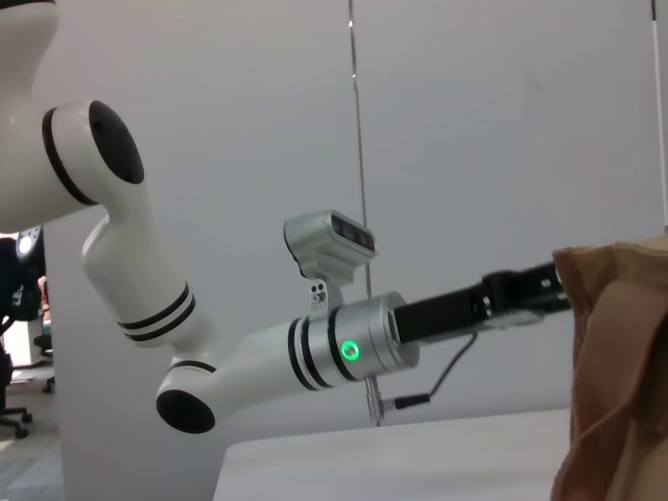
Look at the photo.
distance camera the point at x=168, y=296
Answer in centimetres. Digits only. 49.1
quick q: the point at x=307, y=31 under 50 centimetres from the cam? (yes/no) no
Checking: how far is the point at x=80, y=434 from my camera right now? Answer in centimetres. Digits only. 80.1
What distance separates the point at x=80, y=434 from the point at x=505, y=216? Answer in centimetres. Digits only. 61.3
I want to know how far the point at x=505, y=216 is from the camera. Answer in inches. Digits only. 33.2
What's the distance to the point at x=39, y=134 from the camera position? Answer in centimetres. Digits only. 41.0
